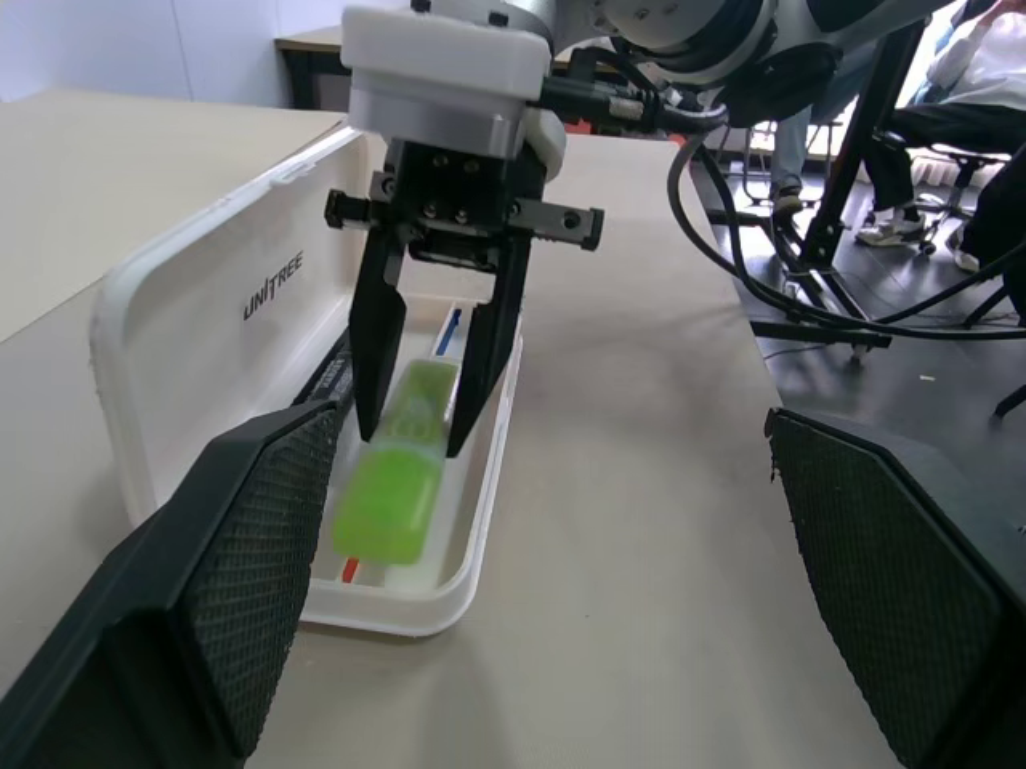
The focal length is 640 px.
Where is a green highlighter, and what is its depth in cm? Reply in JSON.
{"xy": [387, 505], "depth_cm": 21.2}
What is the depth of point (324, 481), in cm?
9.7
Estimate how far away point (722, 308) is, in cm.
42.8
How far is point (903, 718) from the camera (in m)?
0.068
